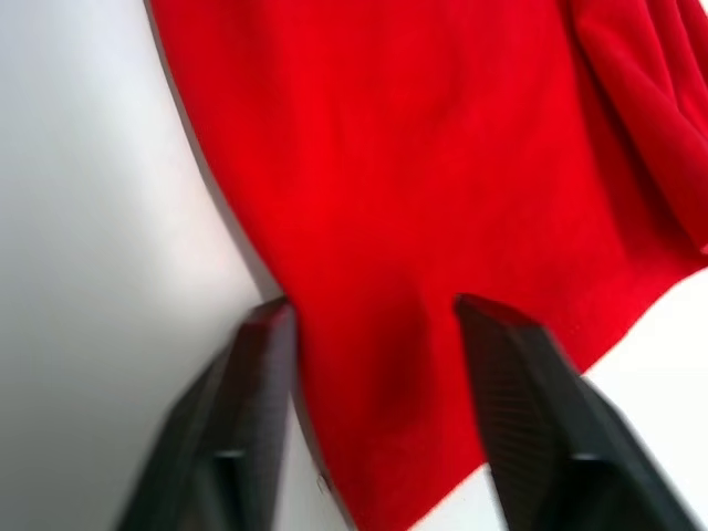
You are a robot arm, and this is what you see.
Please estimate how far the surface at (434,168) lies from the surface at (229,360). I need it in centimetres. 8
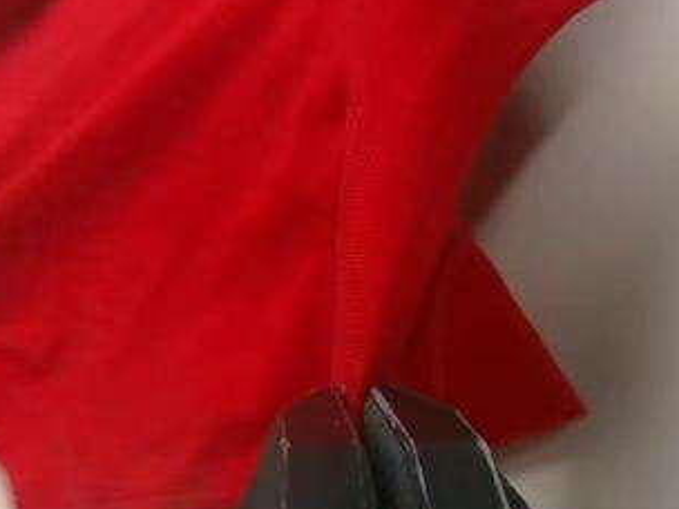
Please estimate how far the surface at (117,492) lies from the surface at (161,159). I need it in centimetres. 8
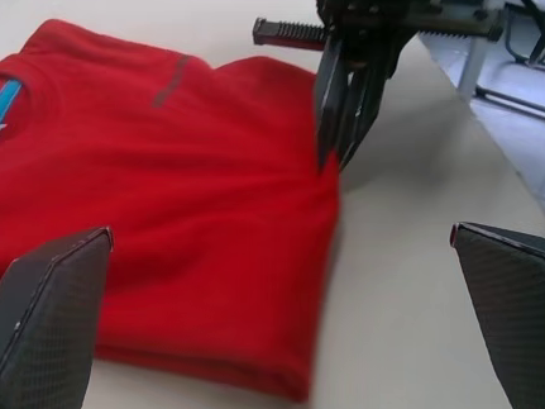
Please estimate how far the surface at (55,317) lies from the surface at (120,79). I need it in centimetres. 24
